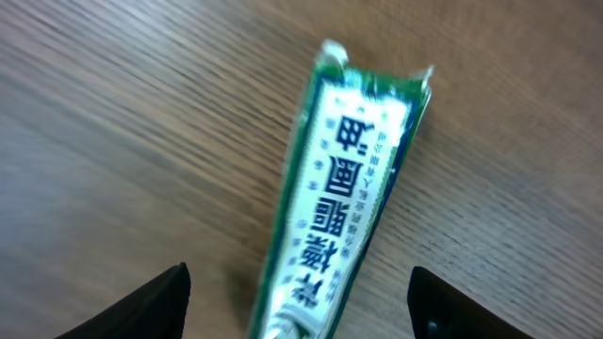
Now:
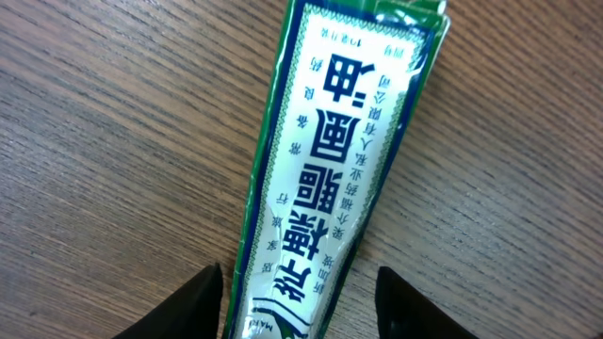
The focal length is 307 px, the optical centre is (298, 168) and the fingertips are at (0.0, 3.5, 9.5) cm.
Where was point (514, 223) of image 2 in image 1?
[497, 248]
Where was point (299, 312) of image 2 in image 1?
[311, 317]
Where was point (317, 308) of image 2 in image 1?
[326, 314]
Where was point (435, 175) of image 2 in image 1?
[428, 205]
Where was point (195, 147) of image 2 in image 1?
[227, 178]
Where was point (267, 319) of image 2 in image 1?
[285, 323]
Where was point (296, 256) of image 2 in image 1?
[311, 271]
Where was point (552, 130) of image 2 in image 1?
[525, 170]
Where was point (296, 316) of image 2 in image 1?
[309, 321]
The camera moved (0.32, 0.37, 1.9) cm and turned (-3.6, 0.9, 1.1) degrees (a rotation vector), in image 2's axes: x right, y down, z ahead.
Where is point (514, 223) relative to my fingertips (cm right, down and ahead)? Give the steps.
In image 1: (497, 248)
Lens distortion: small
With the camera's turn undone = (497, 248) rotated by (3.6, -0.9, -1.1) degrees = (489, 223)
Parallax in x = 489 - 514 = -25 px
Pixels from centre = 489 - 298 = 191 px
Depth = (focal length * move right - pixels from centre * move ahead) / parallax = (307 * 0.32 - 191 * 1.9) / (-25) = (98.24 - 362.9) / (-25) = -264.66 / (-25) = 10.6 cm
Right of the camera = (x - centre x) * depth / focal length = (514 - 298) * 10.6 / 307 = 7.5 cm
Down from the camera = (y - centre y) * depth / focal length = (223 - 168) * 10.6 / 307 = 1.9 cm
From the fingertips = (right, down, depth) - fingertips = (7.5, 1.9, 10.6) - (0.0, 3.5, 9.5) = (7.5, -1.6, 1.1) cm
Between the fingers? no
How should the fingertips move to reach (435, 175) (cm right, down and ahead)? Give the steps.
In image 1: (428, 205)
Lens distortion: small
With the camera's turn undone = (428, 205) rotated by (3.6, -0.9, -1.1) degrees = (422, 183)
Parallax in x = 422 - 435 = -13 px
Pixels from centre = 422 - 298 = 124 px
Depth = (focal length * move right - pixels from centre * move ahead) / parallax = (307 * 0.32 - 124 * 1.9) / (-13) = (98.24 - 235.6) / (-13) = -137.36 / (-13) = 10.6 cm
Right of the camera = (x - centre x) * depth / focal length = (435 - 298) * 10.6 / 307 = 4.7 cm
Down from the camera = (y - centre y) * depth / focal length = (175 - 168) * 10.6 / 307 = 0.2 cm
From the fingertips = (right, down, depth) - fingertips = (4.7, 0.2, 10.6) - (0.0, 3.5, 9.5) = (4.7, -3.3, 1.1) cm
Between the fingers? no
